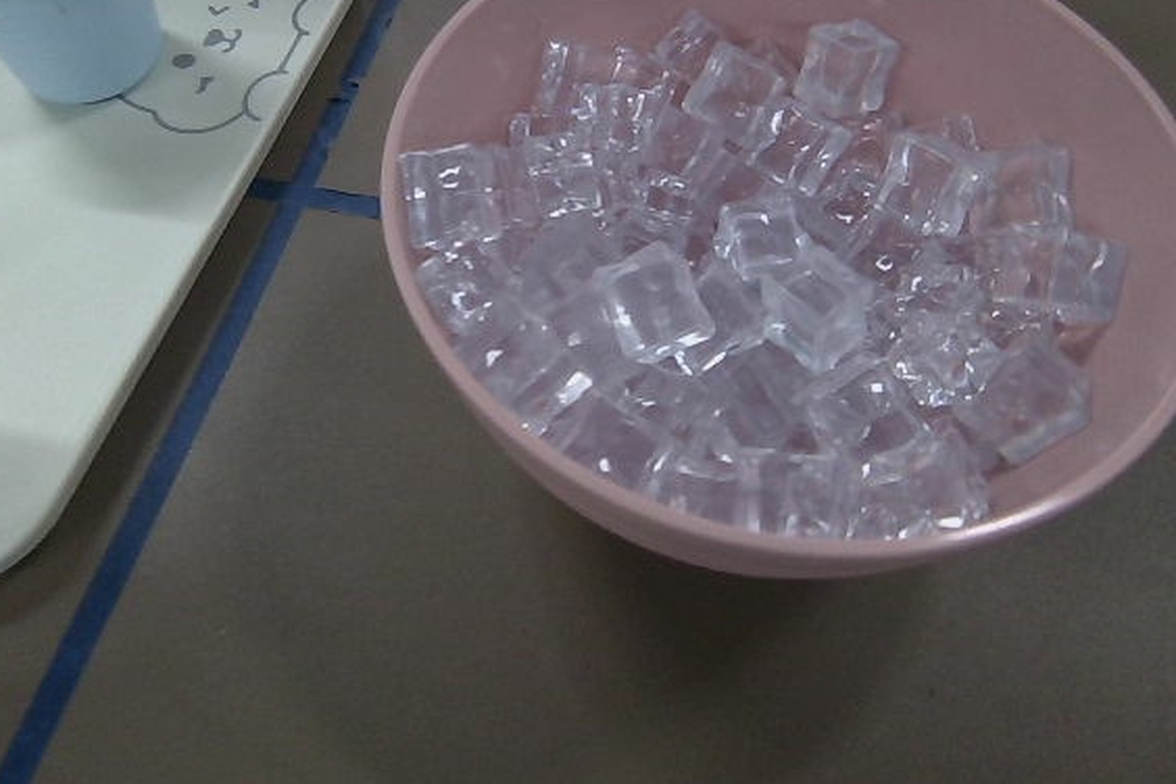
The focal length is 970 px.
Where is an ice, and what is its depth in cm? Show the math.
Pixel: (849, 57)
Endpoints: (834, 116), (860, 19)
Span in the image = sqrt((860 - 834)^2 + (116 - 19)^2) = 100 px
Real span: about 3.1 cm
Distance from the camera = focal length * real span / span in the image = 970 * 3.1 / 100 = 30.1 cm
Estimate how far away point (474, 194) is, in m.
0.24
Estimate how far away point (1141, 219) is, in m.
0.25
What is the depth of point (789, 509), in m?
0.21
